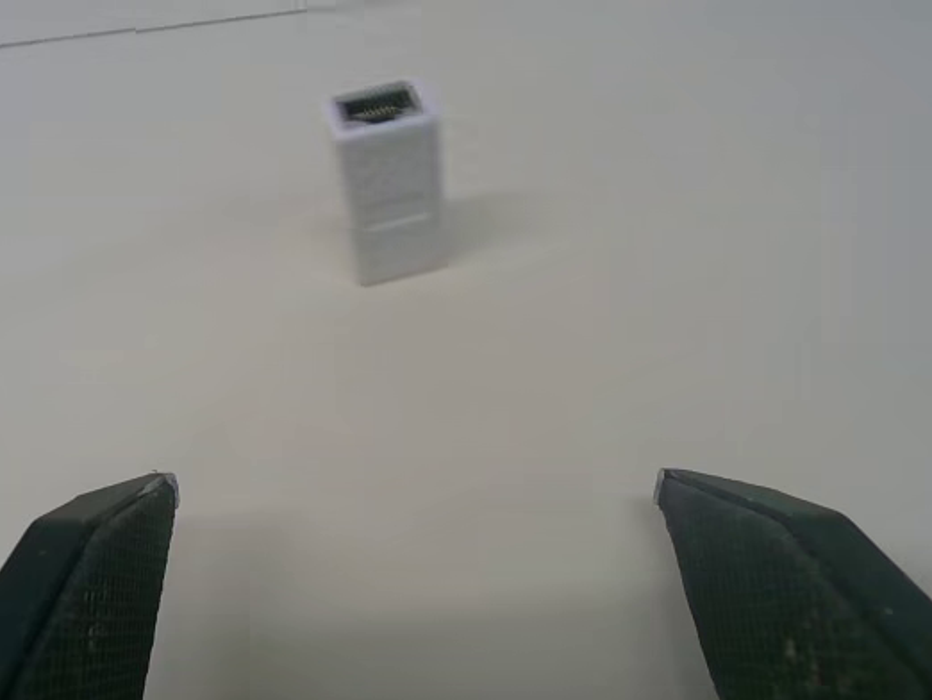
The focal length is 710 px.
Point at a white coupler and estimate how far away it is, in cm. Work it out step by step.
Location: (386, 159)
Endpoints: (379, 86), (411, 275)
Apparent size = √((411 − 379)² + (275 − 86)²) = 192 px
Real size ≈ 3.5 cm
Depth = focal length × real size / apparent size = 710 × 3.5 / 192 = 12.9 cm
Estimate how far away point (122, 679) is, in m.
0.08
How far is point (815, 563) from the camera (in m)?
0.07
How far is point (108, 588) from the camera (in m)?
0.07
